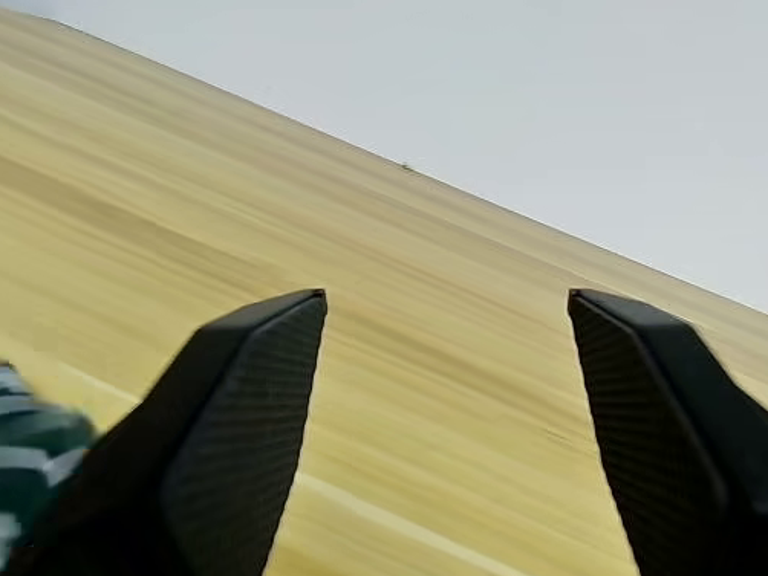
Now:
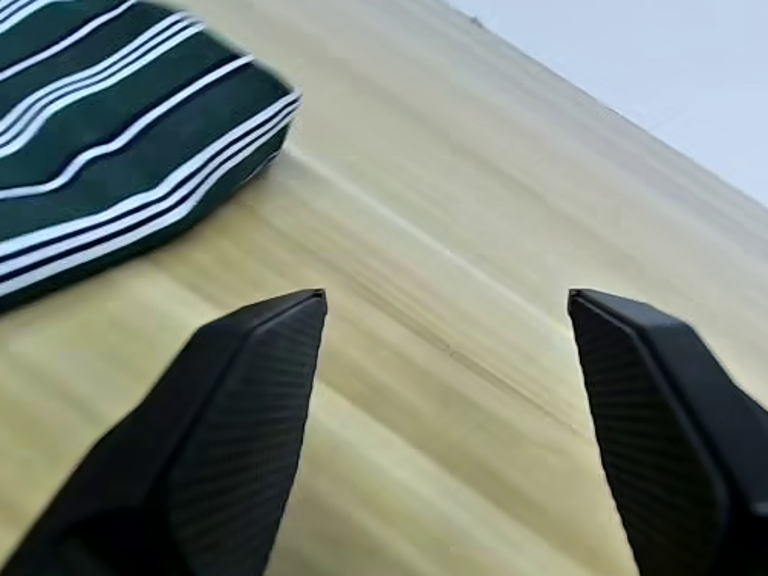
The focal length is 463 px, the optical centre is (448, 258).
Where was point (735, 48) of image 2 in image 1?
[644, 171]
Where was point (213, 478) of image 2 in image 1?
on the gripper
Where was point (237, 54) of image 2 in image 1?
hidden
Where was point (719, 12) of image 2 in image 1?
[623, 145]
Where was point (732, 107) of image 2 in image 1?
[655, 220]
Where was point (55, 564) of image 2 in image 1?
on the gripper
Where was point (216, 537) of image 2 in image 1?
on the gripper
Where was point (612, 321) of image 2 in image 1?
on the gripper
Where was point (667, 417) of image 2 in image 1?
on the gripper
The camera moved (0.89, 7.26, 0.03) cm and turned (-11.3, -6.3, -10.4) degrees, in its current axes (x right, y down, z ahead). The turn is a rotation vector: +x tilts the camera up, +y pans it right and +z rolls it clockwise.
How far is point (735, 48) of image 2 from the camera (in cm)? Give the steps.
Match in image 1: (644, 171)
Lens distortion: small
Without the rotation = (644, 171) rotated by (11.3, 6.3, 10.4) degrees = (743, 111)
Disparity in y = 111 - 48 = 63 px
Pixels from centre = 111 - 258 = -147 px
Depth = (focal length * move down - pixels from centre * move ahead) / disparity = (463 * 7.26 - (-147) * 0.03) / 63 = (3361.38 - (-4.41)) / 63 = 3365.79 / 63 = 53.4 cm
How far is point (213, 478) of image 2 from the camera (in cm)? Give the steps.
Match in image 1: it moves with the camera, so can't triangulate
Depth by eye: about 6.2 cm
